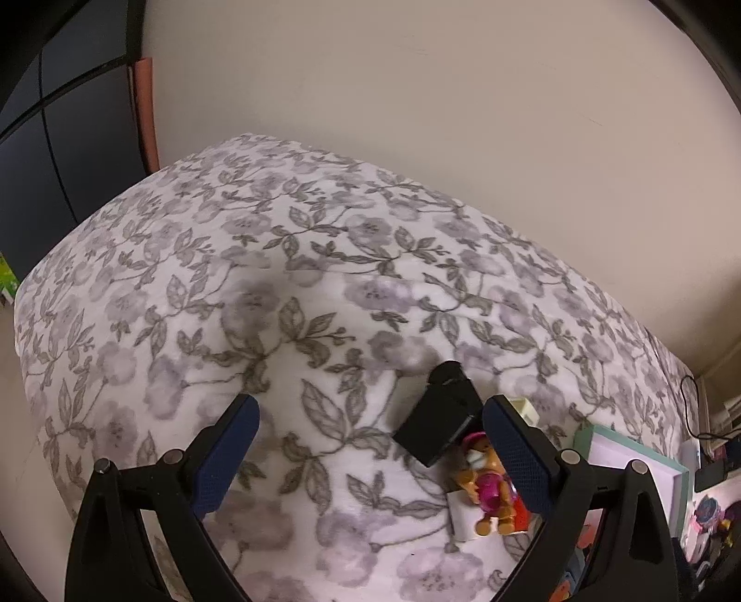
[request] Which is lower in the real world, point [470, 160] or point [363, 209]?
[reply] Point [363, 209] is lower.
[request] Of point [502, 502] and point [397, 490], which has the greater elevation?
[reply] It's point [502, 502].
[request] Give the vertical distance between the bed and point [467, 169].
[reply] Its height is 5.6 cm.
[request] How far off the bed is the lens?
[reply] It's 22.3 cm up.
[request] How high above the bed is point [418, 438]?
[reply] It's 2.6 cm up.
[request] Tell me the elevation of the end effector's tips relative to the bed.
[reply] The drop is 9.8 cm.
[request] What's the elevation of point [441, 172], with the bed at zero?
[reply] Its height is 3.1 cm.
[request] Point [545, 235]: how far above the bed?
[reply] It's 1.7 cm up.
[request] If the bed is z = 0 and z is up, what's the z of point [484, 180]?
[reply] Its height is 5.0 cm.
